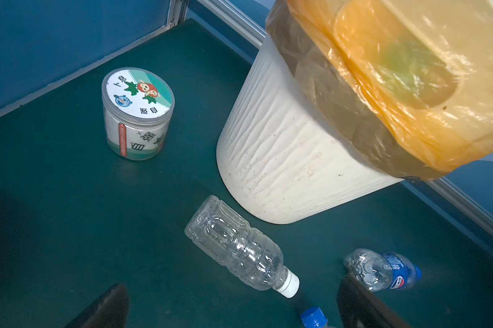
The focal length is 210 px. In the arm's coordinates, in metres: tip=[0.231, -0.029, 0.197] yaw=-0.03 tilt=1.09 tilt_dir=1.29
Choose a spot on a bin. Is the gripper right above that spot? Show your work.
Bin: pixel (284, 159)
Spot straight below the gripper: (157, 298)
Gap right in the picture ~ 0.091 m
Gap up in the picture ~ 0.121 m
Picture right, in the arm's axes = (cos(yaw), sin(yaw)) = (cos(-0.03), sin(-0.03)) = (1.000, -0.030)
Picture up, in the arm's axes = (-sin(yaw), cos(yaw)) = (0.030, 1.000)
Move = gap right * picture right + gap up * picture up = 0.091 * (1.000, -0.030) + 0.121 * (0.030, 1.000) = (0.095, 0.118) m
New position = tip + move = (0.231, -0.029) + (0.095, 0.118) = (0.326, 0.089) m
Distance to move = sqrt(0.095**2 + 0.118**2) = 0.151 m
Lined up (within 0.02 m)? 0.151 >= 0.02, so no
